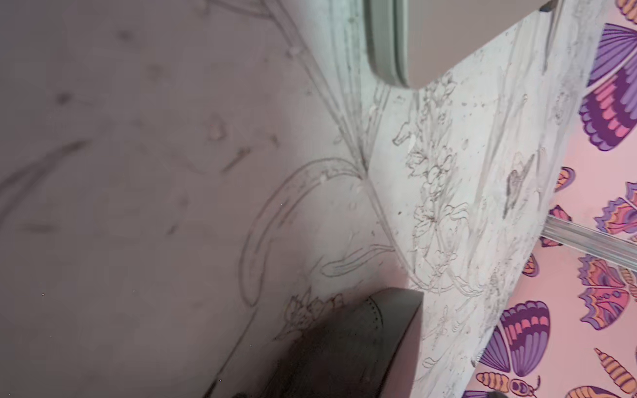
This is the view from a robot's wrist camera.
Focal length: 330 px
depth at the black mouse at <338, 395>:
0.087 meters
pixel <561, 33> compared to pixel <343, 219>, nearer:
pixel <343, 219>
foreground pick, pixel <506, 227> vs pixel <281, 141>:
pixel <281, 141>
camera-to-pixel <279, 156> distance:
0.082 meters
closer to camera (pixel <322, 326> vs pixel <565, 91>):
pixel <322, 326>
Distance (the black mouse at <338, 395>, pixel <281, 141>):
0.064 meters
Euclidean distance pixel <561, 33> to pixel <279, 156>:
0.283 meters
